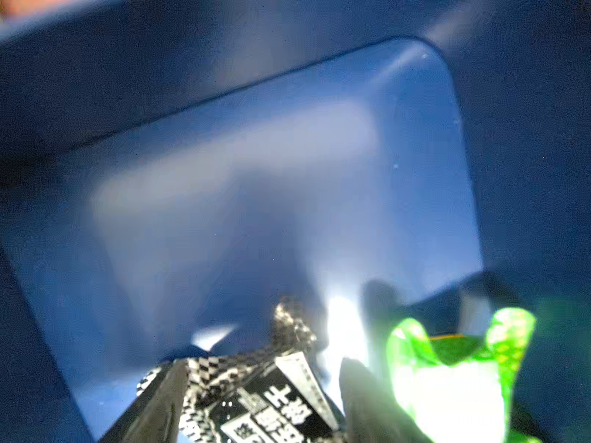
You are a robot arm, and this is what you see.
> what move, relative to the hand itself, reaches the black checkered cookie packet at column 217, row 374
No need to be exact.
0.02 m left, then 0.01 m down, then 0.00 m forward
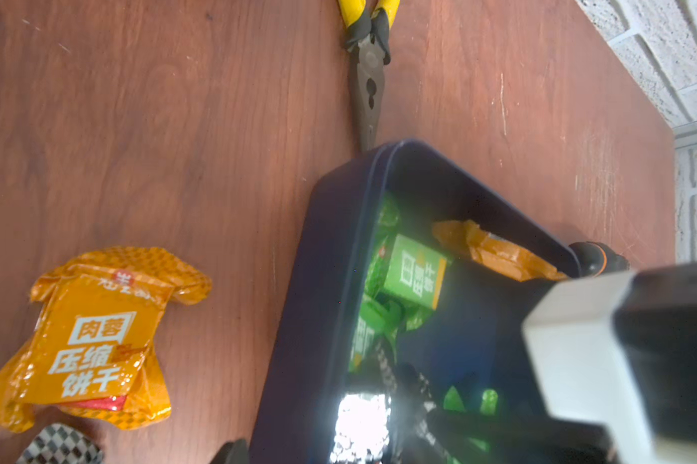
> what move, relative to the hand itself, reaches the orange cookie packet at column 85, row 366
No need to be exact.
0.08 m left, then 0.01 m up, then 0.02 m forward
